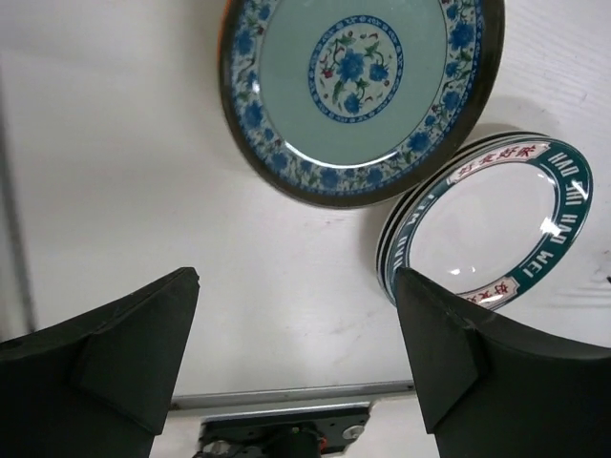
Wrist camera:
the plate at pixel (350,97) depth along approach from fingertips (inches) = 4.1
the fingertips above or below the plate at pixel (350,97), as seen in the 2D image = below
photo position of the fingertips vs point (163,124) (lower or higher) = lower
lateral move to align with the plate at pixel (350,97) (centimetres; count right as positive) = 2.9
